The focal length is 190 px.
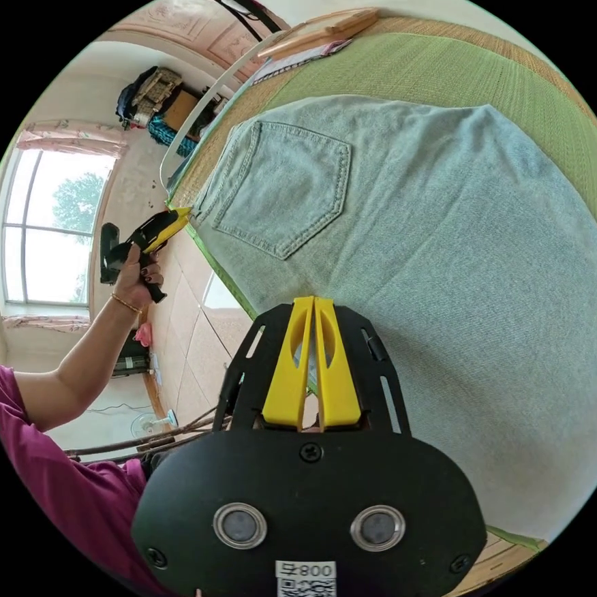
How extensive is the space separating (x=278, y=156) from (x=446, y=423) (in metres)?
0.365

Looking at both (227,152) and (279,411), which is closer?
(279,411)

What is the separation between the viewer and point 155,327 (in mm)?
2441

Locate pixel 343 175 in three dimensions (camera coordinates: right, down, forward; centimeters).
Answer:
(4.7, -13.6, 18.2)

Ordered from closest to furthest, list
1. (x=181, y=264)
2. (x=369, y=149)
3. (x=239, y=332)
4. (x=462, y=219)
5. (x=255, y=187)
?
1. (x=462, y=219)
2. (x=369, y=149)
3. (x=255, y=187)
4. (x=239, y=332)
5. (x=181, y=264)

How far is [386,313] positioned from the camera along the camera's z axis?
153 millimetres

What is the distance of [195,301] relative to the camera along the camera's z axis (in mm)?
1585

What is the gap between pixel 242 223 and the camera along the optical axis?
0.854ft

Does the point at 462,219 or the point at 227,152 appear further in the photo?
the point at 227,152

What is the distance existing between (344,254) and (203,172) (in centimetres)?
51.9

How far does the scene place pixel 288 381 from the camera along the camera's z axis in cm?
7.0

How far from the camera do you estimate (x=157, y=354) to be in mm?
2443

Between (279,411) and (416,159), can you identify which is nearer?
(279,411)

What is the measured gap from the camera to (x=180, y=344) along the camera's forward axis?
1.764 meters

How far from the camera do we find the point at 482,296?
108 mm

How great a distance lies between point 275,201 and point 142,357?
3.918 meters

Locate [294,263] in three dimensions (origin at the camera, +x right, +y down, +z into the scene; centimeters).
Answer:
(-0.4, -3.9, 20.9)

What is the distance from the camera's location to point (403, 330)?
0.143 m

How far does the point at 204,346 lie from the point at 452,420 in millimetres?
1631

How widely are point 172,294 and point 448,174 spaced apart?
8.112 feet

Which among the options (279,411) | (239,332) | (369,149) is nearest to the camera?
(279,411)

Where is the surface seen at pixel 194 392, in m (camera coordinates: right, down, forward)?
(-1.028, 0.896, 1.585)

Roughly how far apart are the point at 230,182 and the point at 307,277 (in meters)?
0.231
